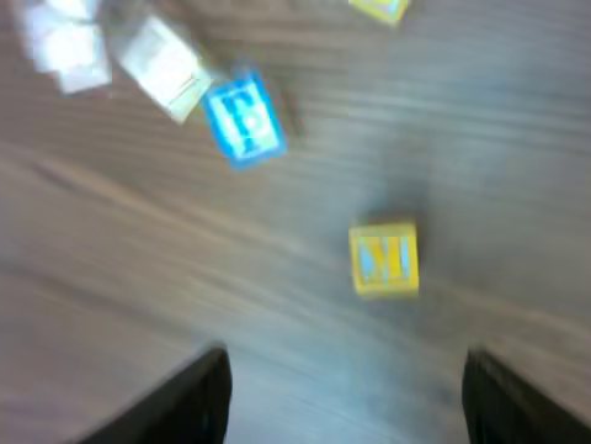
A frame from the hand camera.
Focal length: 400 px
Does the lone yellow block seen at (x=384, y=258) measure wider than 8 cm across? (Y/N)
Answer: N
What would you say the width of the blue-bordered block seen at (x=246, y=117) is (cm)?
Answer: 3.3 cm
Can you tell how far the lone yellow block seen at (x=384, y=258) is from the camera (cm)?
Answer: 19.2 cm
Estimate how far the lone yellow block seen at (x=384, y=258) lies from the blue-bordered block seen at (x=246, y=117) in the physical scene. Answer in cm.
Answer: 9.6 cm
